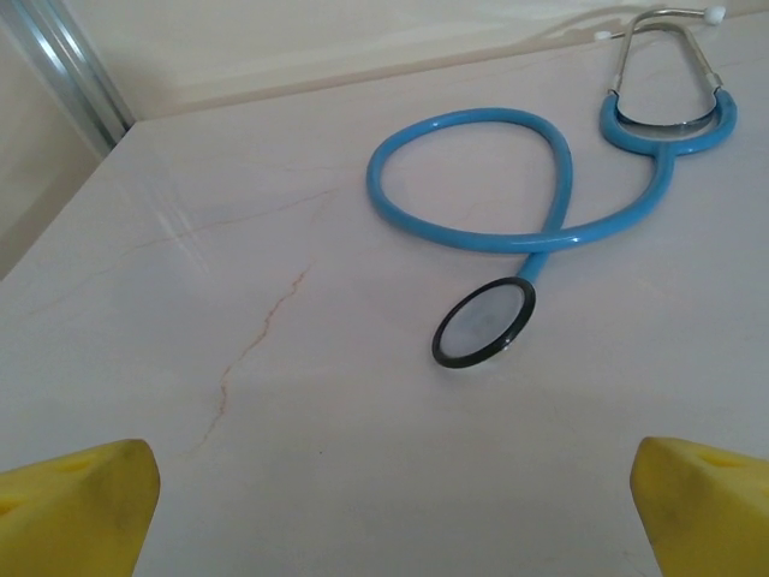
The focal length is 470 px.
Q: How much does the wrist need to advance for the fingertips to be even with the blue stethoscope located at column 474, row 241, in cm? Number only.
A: 13.6
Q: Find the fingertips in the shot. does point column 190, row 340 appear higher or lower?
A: higher
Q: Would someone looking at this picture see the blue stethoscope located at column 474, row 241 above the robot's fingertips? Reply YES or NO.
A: YES
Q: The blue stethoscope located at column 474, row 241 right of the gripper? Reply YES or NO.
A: YES
